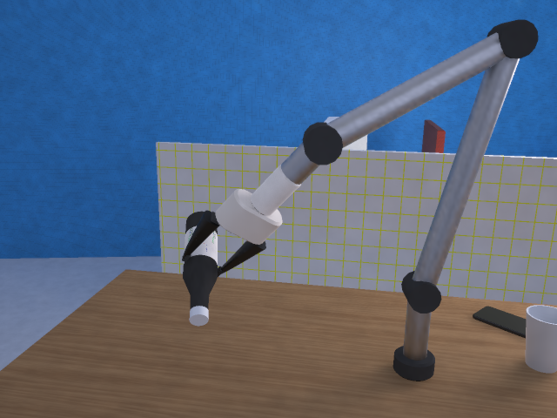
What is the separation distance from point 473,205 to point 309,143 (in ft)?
2.983

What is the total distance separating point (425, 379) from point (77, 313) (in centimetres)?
75.7

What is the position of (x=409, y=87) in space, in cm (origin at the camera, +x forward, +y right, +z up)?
(74.6, 19.3, 17.9)

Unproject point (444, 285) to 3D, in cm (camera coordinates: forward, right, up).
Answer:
(153.6, 50.3, -23.1)

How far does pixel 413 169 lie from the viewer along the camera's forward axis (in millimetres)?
1463

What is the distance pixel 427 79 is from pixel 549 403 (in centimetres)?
58.0

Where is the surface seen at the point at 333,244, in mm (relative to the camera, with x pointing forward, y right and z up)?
(1562, 171, -108)

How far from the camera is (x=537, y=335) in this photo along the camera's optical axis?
36.56 inches

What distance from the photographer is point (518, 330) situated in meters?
1.081

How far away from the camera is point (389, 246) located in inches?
60.37

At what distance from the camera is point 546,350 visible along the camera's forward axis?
0.926 m

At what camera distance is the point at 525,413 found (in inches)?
32.63

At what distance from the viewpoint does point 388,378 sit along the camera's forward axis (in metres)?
0.917

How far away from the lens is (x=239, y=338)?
3.433 ft

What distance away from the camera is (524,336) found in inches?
41.90
